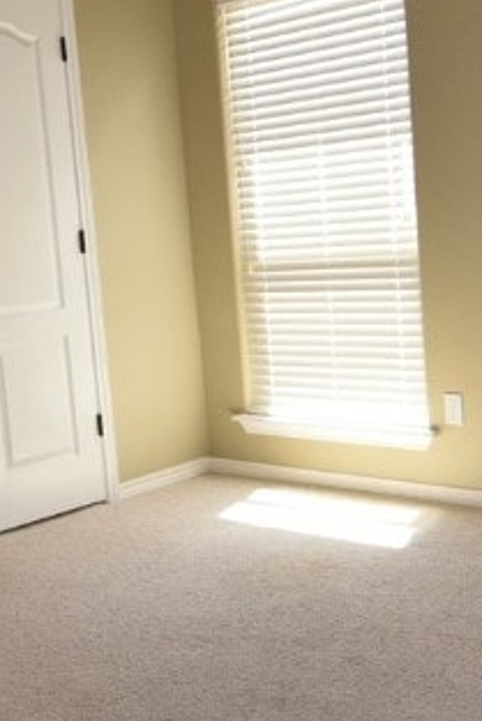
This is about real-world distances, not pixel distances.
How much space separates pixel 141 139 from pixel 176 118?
23cm

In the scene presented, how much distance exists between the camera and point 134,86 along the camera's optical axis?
5.06 m

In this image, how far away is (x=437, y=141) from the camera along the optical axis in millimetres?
4431

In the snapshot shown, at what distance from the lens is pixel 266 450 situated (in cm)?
524

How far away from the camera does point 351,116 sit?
4634mm

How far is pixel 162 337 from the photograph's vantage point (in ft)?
17.2

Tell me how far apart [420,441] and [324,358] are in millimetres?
554

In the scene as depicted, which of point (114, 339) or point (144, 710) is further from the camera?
point (114, 339)

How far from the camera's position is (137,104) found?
16.6ft

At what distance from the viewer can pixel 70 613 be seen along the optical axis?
369 cm

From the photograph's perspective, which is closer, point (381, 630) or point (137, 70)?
point (381, 630)

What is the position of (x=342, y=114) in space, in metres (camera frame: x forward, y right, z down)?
(4.66, 0.38, -0.95)

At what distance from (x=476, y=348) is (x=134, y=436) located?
1.52m

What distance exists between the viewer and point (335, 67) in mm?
4652

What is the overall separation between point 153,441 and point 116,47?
1682mm

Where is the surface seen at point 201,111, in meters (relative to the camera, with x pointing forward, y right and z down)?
(5.16, -0.17, -1.07)

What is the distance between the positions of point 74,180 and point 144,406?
1.02m

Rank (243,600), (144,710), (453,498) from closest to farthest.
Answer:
(144,710) → (243,600) → (453,498)

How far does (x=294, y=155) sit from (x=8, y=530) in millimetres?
1884

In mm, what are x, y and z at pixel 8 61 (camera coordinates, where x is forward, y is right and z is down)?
(4556, -897, -1153)

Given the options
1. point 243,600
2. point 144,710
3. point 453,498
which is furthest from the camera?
point 453,498

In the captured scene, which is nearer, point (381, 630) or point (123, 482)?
point (381, 630)

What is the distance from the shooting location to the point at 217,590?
12.6 feet
